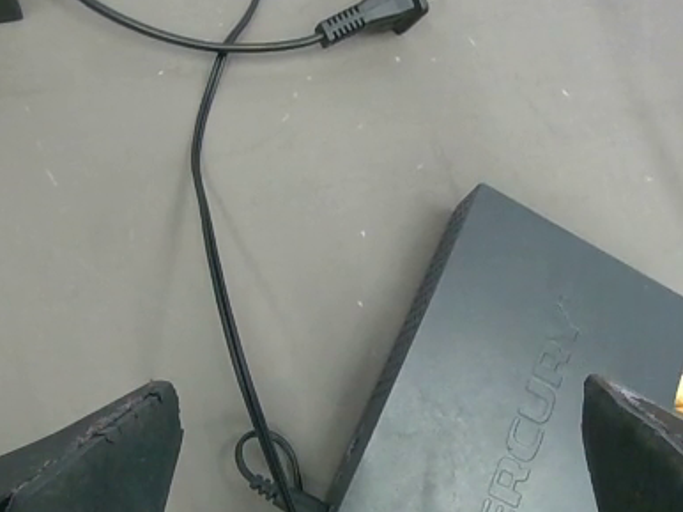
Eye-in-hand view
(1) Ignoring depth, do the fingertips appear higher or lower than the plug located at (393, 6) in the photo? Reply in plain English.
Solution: In the photo, the fingertips appear lower than the plug located at (393, 6).
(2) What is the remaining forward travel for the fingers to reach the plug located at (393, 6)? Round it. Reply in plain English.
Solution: Depth-wise, along the approach, the plug located at (393, 6) lies in front of the fingers by 0.18m.
